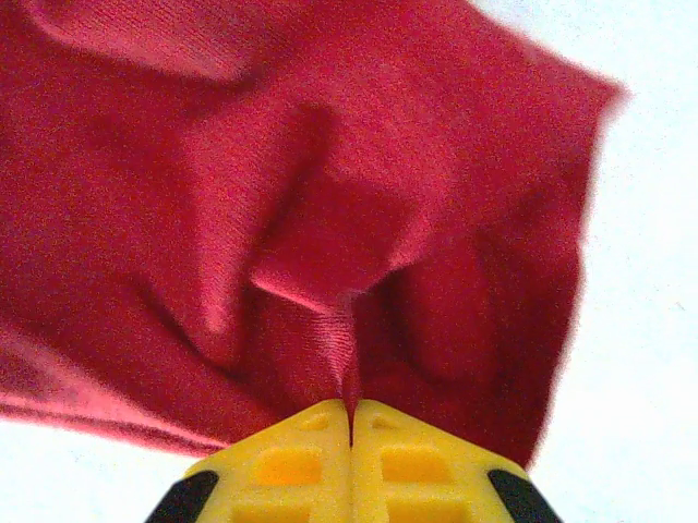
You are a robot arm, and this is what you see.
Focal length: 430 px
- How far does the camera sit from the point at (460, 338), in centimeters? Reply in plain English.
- From where the picture was taken, the point at (460, 338) is about 11.9 cm away.
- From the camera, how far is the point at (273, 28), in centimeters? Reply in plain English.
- Looking through the camera, the point at (273, 28) is about 10.7 cm away.
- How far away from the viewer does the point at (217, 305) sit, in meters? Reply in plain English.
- Along the camera's viewing axis, the point at (217, 305) is 0.117 m out.
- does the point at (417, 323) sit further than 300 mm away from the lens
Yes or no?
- no
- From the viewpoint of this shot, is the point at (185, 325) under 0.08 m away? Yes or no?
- no
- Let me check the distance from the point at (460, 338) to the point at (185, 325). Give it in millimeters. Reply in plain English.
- The straight-line distance between the point at (460, 338) and the point at (185, 325) is 77 mm.
